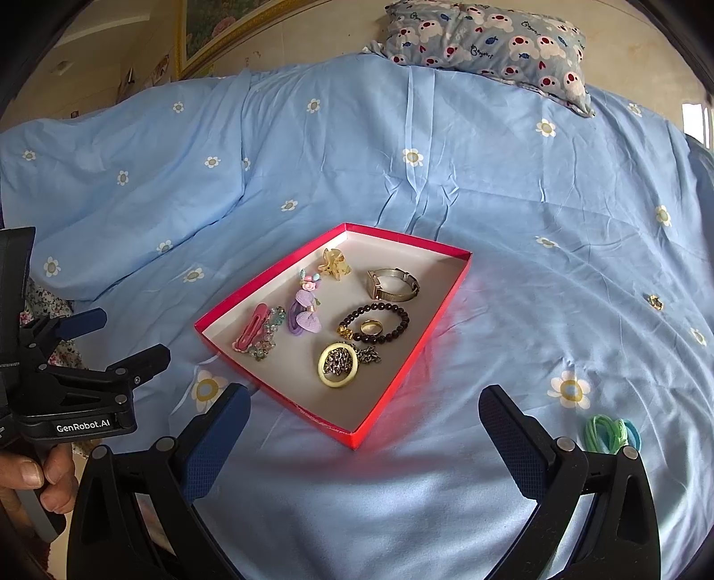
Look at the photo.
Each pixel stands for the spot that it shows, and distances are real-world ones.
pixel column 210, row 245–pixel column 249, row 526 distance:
23.0 inches.
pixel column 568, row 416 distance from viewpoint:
6.4 inches.
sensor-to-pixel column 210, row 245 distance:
21.7 inches.
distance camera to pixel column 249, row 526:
4.8 inches.
